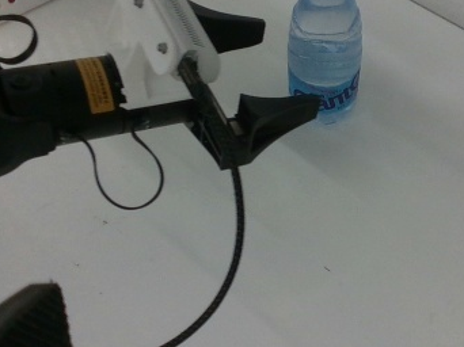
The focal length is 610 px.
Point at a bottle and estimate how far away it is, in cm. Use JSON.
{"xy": [324, 41], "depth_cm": 50.0}
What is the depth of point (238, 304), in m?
0.483
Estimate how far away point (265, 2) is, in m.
0.656
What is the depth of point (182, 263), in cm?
50.3
